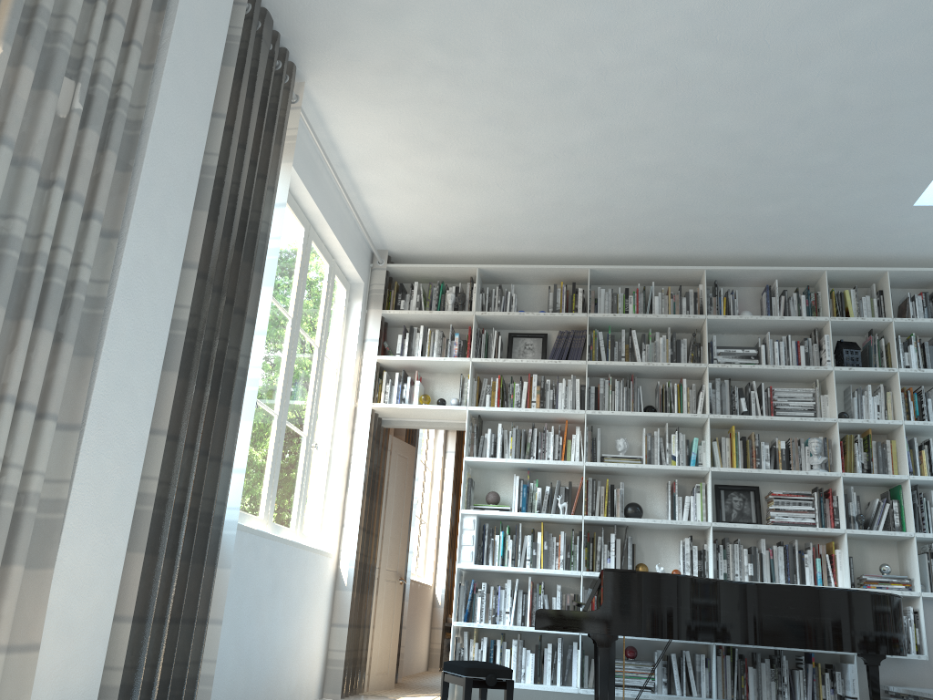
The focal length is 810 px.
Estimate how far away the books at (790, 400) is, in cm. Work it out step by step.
Edges: (773, 399), (815, 400)
True size ≈ 29.4 cm
Size in pixels = √((815 - 773)² + (400 - 399)²) = 42 px
Distance = focal length × true size / size in pixels = 810 × 29.4 / 42 = 567.0 cm
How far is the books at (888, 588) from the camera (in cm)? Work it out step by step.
Edges: (859, 586), (911, 589)
True size ≈ 33.8 cm
Size in pixels = √((911 - 859)² + (589 - 586)²) = 52 px
Distance = focal length × true size / size in pixels = 810 × 33.8 / 52 = 526.5 cm
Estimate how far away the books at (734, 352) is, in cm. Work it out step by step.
Edges: (716, 351), (757, 353)
True size ≈ 30.3 cm
Size in pixels = √((757 - 716)² + (353 - 351)²) = 41 px
Distance = focal length × true size / size in pixels = 810 × 30.3 / 41 = 598.6 cm
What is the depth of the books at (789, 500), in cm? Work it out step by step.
Edges: (767, 502), (812, 500)
True size ≈ 31.1 cm
Size in pixels = √((812 - 767)² + (502 - 500)²) = 45 px
Distance = focal length × true size / size in pixels = 810 × 31.1 / 45 = 559.8 cm
